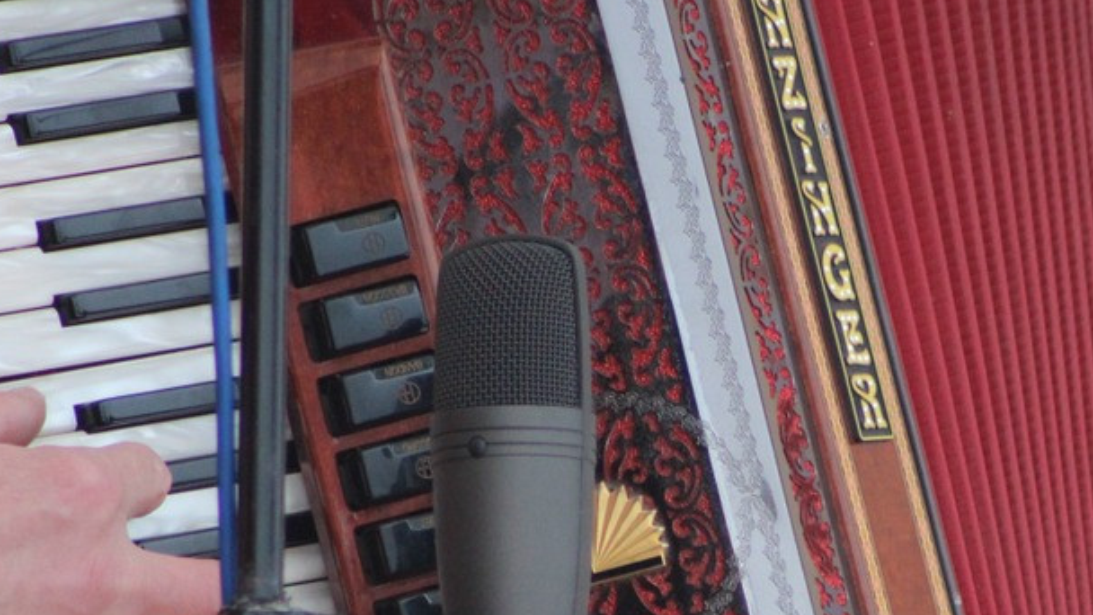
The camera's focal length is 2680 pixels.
### I'm wondering how far the microphone grille at (511, 326) is from the microphone at (518, 534).
6.0 centimetres

### The microphone grille at (511, 326) or pixel (1048, 572), farther from camera?
Pixel (1048, 572)

### If I drew a straight line from pixel (351, 540) to pixel (1048, 572), how long would it be?
32.8 centimetres

### Checking: how far is the microphone at (518, 534) from my camera right now?
74.7 centimetres

### is pixel (22, 238) closer than 40 centimetres to the camera
Answer yes or no.
No

### How far is pixel (101, 67) from where the picture was taken?
90.9 centimetres

